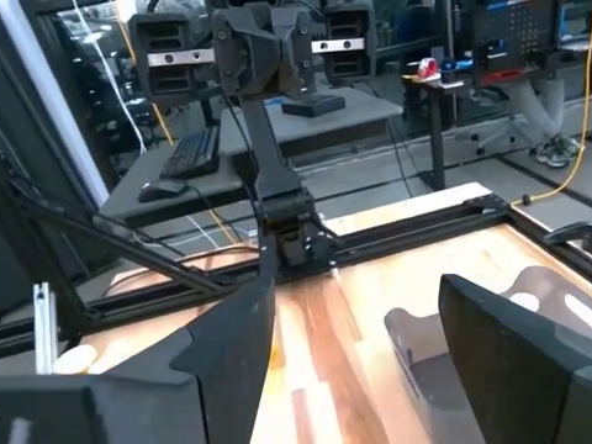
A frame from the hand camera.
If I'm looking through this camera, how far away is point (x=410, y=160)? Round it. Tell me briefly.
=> The camera is 3.1 meters from point (x=410, y=160).
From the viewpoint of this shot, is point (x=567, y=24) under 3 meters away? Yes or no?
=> yes
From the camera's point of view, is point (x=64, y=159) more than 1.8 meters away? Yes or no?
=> yes
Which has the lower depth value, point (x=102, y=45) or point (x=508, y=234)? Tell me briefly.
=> Point (x=508, y=234) is closer to the camera.
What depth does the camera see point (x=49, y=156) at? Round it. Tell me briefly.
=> 2.9 meters from the camera.
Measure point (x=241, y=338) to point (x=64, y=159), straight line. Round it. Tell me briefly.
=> It's about 3.4 meters.
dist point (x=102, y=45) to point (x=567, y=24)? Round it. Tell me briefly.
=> approx 3.2 meters
